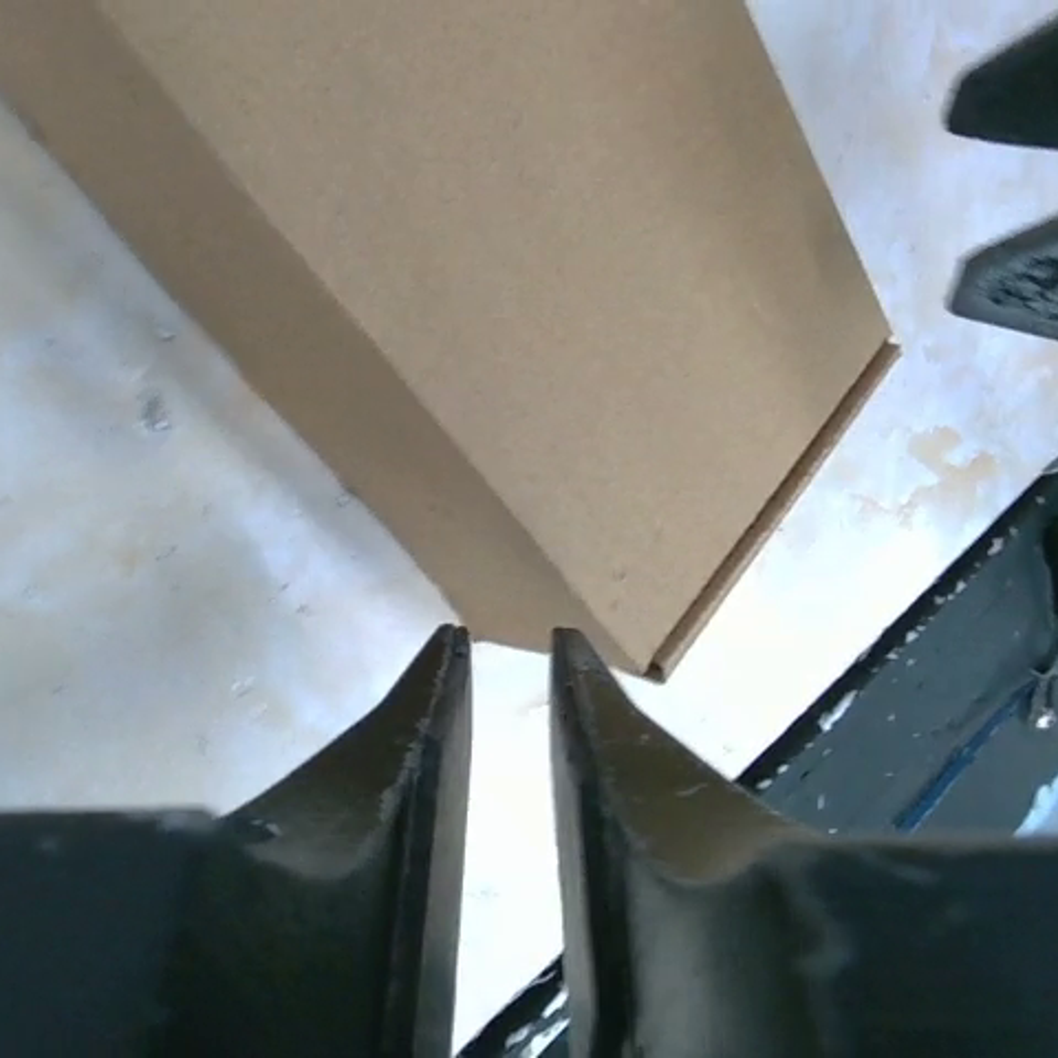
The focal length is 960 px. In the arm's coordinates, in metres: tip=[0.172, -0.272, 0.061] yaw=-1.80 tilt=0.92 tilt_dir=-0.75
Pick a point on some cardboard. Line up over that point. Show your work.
Cardboard: pixel (477, 210)
Going straight down, the gripper lands at: (366, 599)
Gap right in the picture: about -0.008 m (as if seen from straight overhead; perspective puts the point's pixel right of the landing spot)
Gap up in the picture: about 0.065 m
Picture right, in the arm's axes = (cos(yaw), sin(yaw)) = (cos(-1.80), sin(-1.80)) = (-0.227, -0.974)
Picture up, in the arm's axes = (-sin(yaw), cos(yaw)) = (0.974, -0.227)
Move = gap right * picture right + gap up * picture up = -0.008 * (-0.227, -0.974) + 0.065 * (0.974, -0.227) = (0.065, -0.007) m
Target = tip + move = (0.172, -0.272) + (0.065, -0.007) = (0.237, -0.279) m
Length of the move = sqrt(0.065^2 + (-0.007)^2) = 0.065 m
Already lined up (within 0.02 m)? 0.065 >= 0.02, so no
